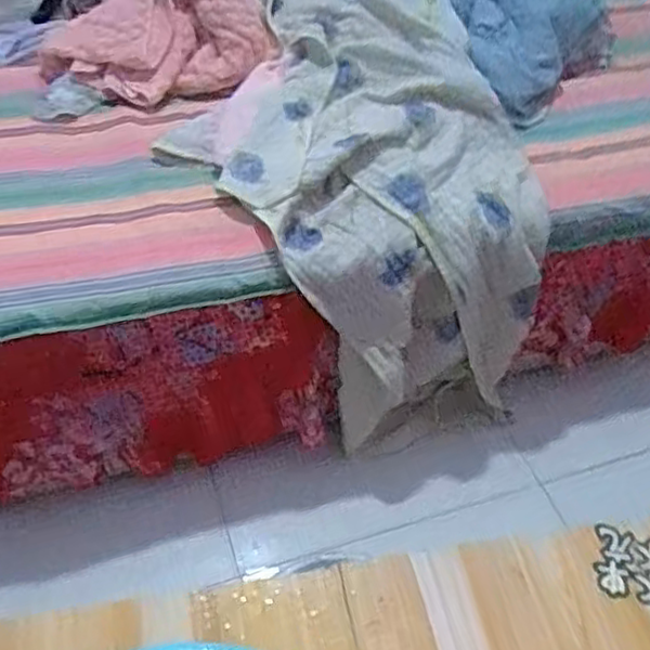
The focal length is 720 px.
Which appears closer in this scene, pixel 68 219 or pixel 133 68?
pixel 68 219

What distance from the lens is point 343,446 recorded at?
4.479ft

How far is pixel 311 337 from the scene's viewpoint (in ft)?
3.901

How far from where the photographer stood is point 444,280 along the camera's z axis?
1.171 meters

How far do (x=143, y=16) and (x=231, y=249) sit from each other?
52.7 centimetres

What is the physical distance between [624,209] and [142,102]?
0.862 m

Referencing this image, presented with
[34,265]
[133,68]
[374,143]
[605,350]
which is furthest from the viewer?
[605,350]

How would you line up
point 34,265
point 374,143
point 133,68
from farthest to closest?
point 133,68
point 374,143
point 34,265

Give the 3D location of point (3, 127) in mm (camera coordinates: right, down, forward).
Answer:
(-542, -334, 1196)

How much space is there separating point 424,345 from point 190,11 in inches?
29.12

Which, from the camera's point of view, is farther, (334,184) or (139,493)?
(139,493)

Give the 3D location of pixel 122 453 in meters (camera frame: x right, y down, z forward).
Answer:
(-0.351, 0.222, 1.251)

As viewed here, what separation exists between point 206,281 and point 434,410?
60.1 cm

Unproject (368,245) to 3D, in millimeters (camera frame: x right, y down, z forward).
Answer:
(68, -124, 1122)

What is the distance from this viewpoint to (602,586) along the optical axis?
73.5 cm

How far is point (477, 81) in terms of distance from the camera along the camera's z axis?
1234 millimetres

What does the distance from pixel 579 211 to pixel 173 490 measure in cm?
85.7

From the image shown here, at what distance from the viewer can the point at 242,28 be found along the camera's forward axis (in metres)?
1.288

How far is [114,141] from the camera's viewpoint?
1.240 meters

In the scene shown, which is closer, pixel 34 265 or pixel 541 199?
pixel 34 265

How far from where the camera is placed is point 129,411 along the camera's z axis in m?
1.192

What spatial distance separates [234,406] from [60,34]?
30.48 inches

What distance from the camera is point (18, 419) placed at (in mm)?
1126
